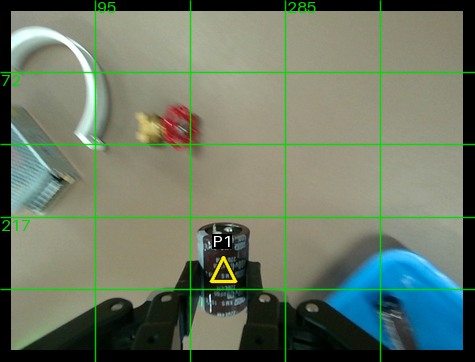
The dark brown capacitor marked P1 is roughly 0.9 inches across.
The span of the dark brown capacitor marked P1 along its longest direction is 2.0 inches.
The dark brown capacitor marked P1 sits 5.6 inches from the camera.
